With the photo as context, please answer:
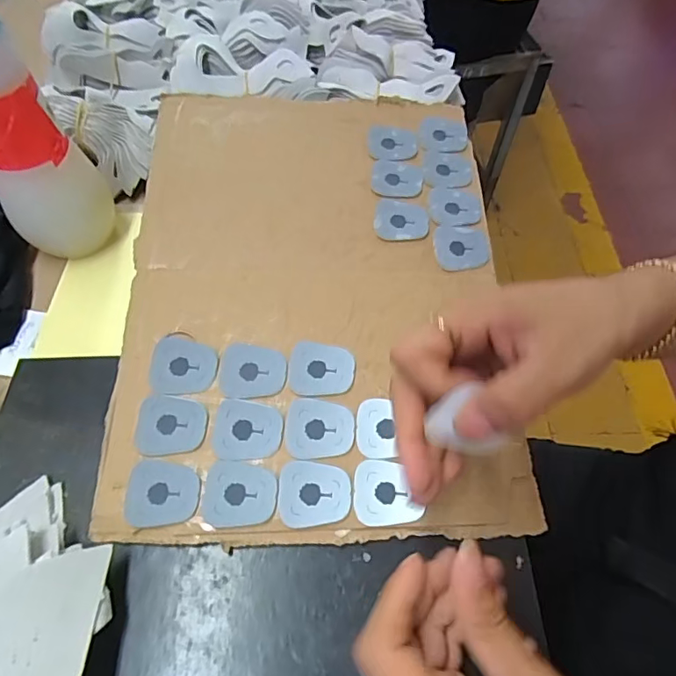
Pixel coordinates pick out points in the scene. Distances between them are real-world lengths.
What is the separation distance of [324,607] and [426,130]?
340 millimetres

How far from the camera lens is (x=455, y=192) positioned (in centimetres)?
37.6

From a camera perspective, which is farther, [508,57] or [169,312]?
[508,57]

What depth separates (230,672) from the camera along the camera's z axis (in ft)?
0.794

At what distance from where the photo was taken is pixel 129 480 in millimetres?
276

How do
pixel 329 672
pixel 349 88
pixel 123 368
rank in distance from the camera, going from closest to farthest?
1. pixel 329 672
2. pixel 123 368
3. pixel 349 88

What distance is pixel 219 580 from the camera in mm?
262

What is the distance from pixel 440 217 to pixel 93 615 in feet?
1.024

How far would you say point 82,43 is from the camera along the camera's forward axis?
47.3 cm

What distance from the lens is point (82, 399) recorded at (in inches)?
12.35

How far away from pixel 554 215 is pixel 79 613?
4.955 ft

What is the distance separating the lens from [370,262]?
0.346 metres

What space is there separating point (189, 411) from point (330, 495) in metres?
0.093

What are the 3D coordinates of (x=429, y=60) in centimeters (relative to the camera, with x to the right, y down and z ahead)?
(8.7, -26.3, 47.8)

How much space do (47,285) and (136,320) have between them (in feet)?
0.396

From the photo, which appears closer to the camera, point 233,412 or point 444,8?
point 233,412

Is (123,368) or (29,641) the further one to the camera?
(123,368)

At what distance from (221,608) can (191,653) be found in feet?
0.074

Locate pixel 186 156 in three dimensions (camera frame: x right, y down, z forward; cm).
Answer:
(-11.3, -13.5, 37.6)

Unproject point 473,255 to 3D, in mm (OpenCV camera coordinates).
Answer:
(95, -57, 352)

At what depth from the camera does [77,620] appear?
8.96 inches

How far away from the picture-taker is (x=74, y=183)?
0.373 metres

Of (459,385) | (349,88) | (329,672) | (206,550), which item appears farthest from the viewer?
(349,88)
